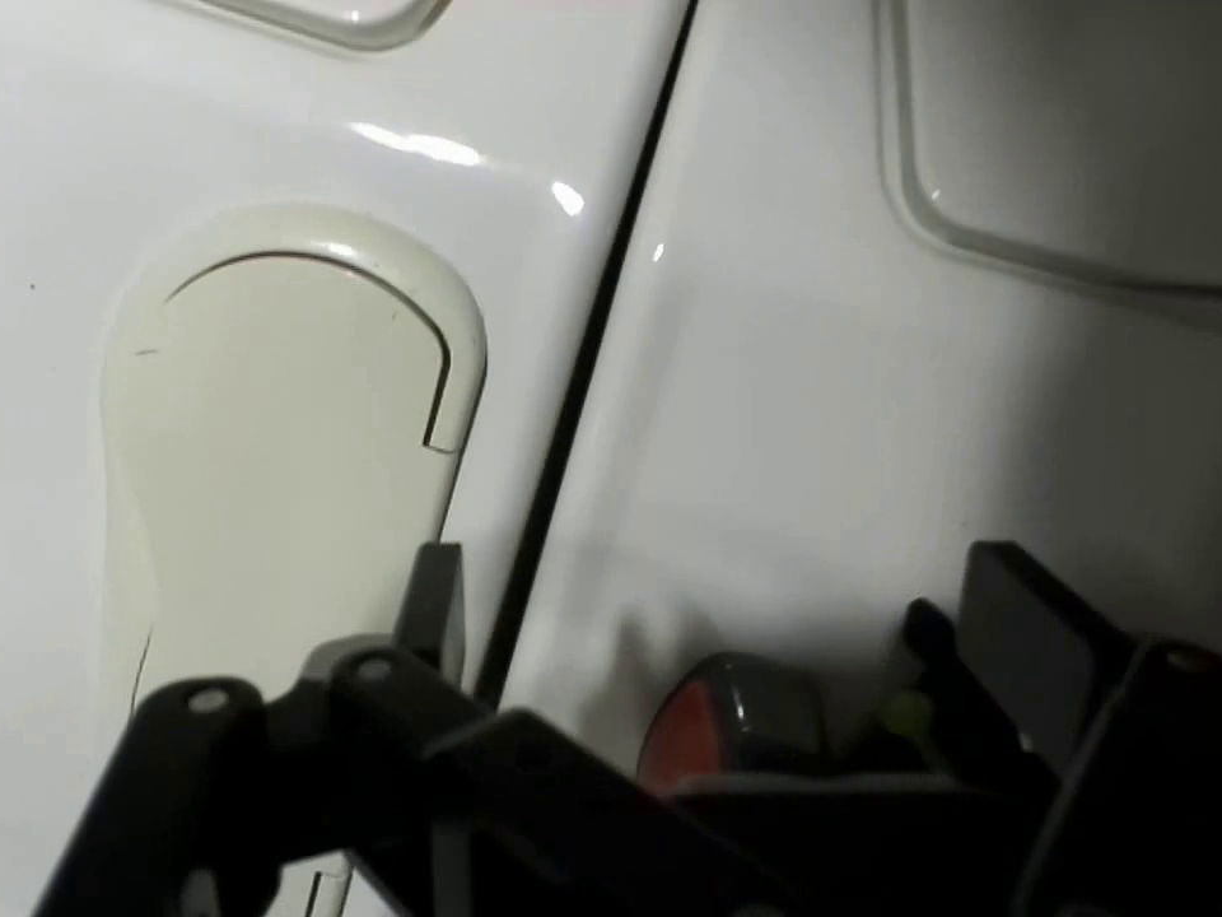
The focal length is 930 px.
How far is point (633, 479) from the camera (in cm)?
34.4
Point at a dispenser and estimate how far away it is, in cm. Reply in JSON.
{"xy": [280, 473], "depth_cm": 35.5}
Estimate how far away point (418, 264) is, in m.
0.327
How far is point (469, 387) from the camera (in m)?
0.333
